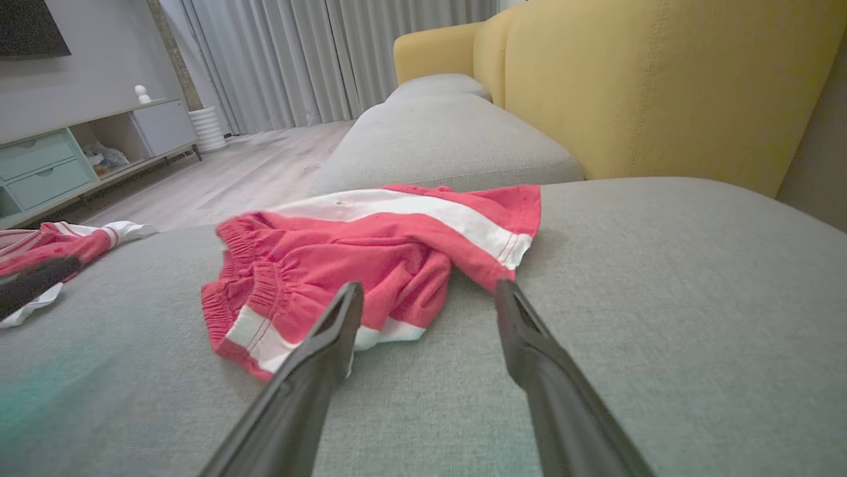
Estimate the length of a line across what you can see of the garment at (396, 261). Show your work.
Real span ≈ 27.0 cm
Opposite edges: (203, 310), (538, 226)
Span in pixels = sqrt((538 - 203)^2 + (310 - 226)^2) = 345 px
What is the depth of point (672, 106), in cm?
48.7
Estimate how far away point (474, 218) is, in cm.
26.7
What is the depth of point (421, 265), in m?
0.23
